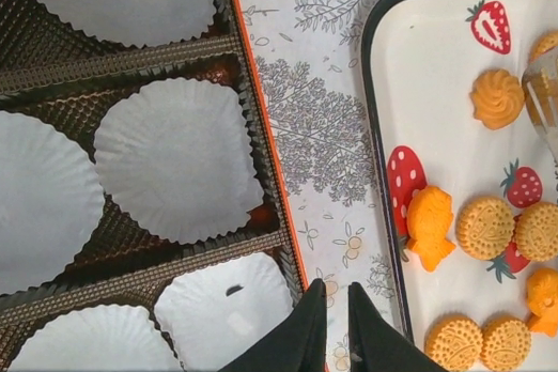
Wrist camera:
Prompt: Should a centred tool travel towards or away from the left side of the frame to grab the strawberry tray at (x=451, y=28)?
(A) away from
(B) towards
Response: A

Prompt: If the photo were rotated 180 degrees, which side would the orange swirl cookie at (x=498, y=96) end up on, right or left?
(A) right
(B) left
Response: B

